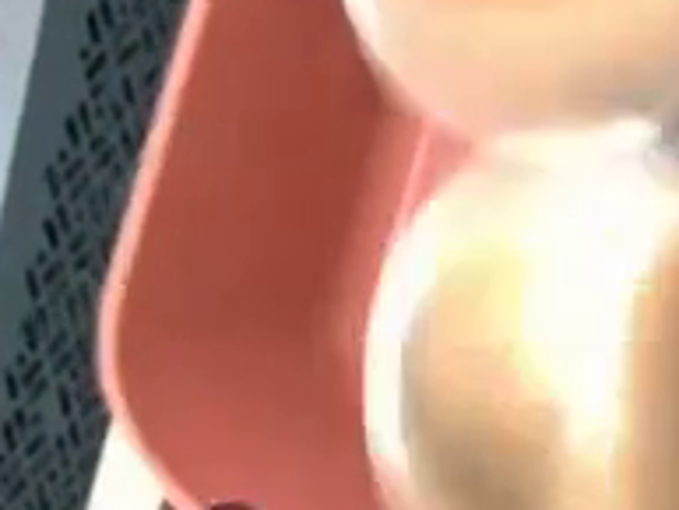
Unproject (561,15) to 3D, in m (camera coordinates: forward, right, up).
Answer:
(0.145, 0.028, 0.030)

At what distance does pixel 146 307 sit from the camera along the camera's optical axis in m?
0.196

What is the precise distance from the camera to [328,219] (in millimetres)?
256

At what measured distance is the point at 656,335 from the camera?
5.54 inches

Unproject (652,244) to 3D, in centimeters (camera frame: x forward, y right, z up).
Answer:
(14.0, 3.9, 0.1)

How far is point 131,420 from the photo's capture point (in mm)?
187

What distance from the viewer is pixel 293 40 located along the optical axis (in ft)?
0.717

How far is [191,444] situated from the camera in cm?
19.6

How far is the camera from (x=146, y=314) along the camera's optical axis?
0.644ft

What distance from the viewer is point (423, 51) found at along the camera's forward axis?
0.155 meters

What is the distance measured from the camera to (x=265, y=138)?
21.9 cm
